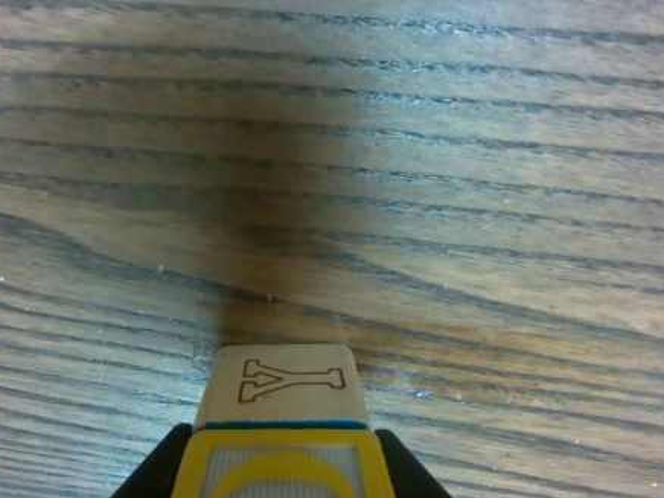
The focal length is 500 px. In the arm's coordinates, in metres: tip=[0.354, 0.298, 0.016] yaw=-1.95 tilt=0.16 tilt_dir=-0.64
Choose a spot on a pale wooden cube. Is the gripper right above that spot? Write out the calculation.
Pale wooden cube: pixel (280, 386)
Spot straight below the gripper: (294, 397)
Error right in the image ≈ -0.004 m
Error up in the image ≈ 0.015 m
Image right, in the arm's axes = (cos(yaw), sin(yaw)) = (cos(-1.95), sin(-1.95)) = (-0.370, -0.929)
Image up, in the arm's axes = (-sin(yaw), cos(yaw)) = (0.929, -0.370)
Move = error right × image right + error up × image up = -0.004 × (-0.370, -0.929) + 0.015 × (0.929, -0.370) = (0.015, -0.002) m
New position = tip + move = (0.354, 0.298) + (0.015, -0.002) = (0.369, 0.296) m
Distance to move = √(0.015² + (-0.002)²) = 0.015 m
Lined up (within 0.02 m)? 0.015 < 0.02, so yes
